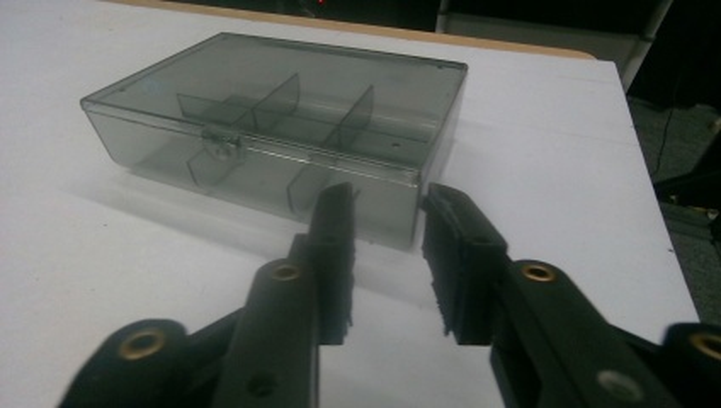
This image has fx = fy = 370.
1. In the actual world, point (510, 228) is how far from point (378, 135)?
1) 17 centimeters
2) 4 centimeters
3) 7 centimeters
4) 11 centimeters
4)
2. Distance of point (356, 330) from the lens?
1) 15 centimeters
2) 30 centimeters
1)
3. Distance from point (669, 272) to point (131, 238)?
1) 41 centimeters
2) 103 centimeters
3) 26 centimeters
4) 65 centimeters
3)
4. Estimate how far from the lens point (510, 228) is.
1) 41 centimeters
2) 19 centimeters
2)
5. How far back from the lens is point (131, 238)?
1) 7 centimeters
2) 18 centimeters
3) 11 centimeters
2)
